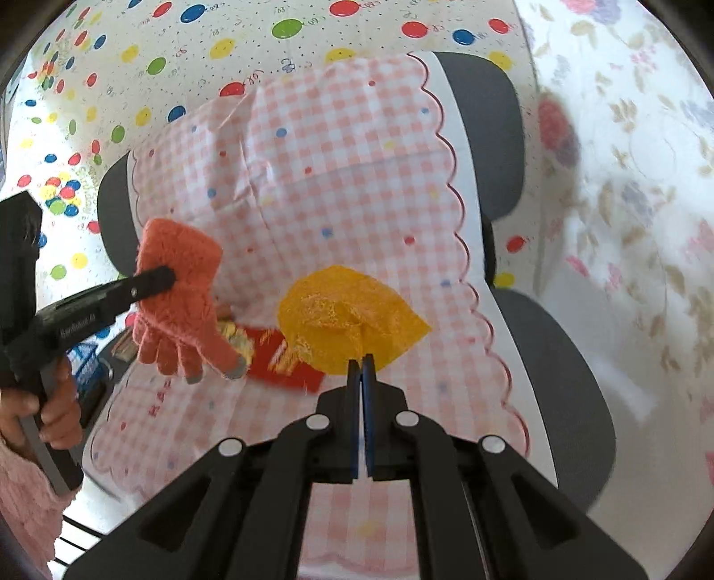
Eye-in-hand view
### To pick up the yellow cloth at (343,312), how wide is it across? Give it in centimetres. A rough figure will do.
6

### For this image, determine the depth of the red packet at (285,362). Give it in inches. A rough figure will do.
12

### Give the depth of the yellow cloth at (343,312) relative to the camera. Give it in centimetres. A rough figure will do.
13

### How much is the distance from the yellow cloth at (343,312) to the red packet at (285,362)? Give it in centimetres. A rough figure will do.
19

